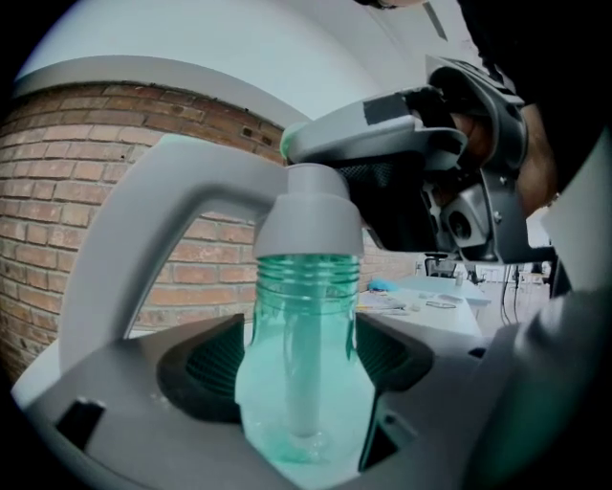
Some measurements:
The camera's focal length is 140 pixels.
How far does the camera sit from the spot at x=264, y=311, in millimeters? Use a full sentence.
The camera sees the spot at x=264, y=311 at a depth of 55 millimeters.
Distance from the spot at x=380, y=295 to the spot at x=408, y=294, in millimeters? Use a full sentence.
The distance from the spot at x=408, y=294 to the spot at x=380, y=295 is 285 millimeters.
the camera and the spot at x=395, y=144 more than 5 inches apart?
no
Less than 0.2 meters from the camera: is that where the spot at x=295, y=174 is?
yes
